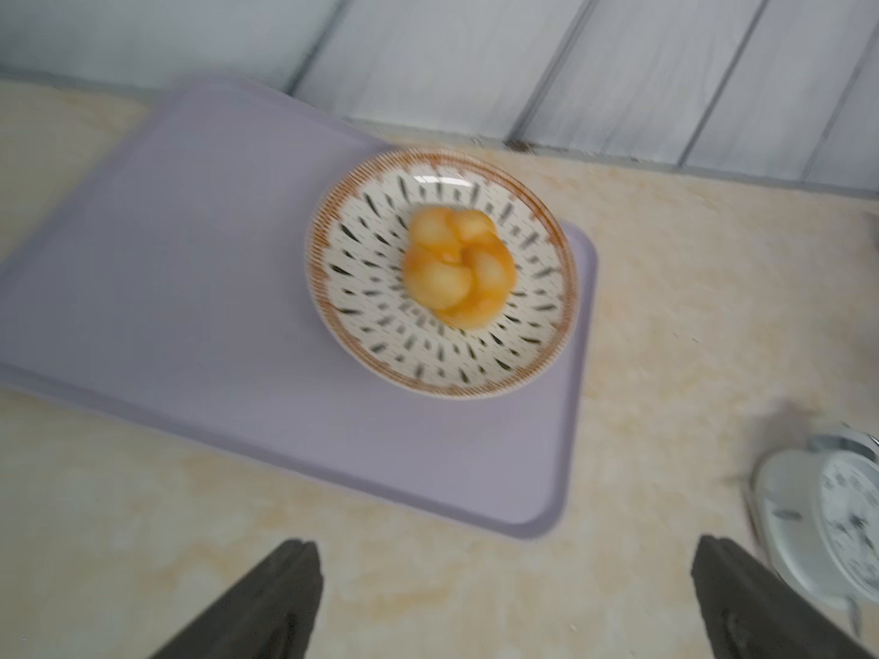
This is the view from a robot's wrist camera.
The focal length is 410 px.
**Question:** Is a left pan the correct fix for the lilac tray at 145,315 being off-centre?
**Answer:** yes

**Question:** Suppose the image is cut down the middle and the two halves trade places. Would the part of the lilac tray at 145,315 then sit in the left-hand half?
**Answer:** no

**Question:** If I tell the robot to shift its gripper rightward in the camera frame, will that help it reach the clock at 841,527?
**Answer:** yes

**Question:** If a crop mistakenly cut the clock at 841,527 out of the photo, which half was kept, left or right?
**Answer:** left

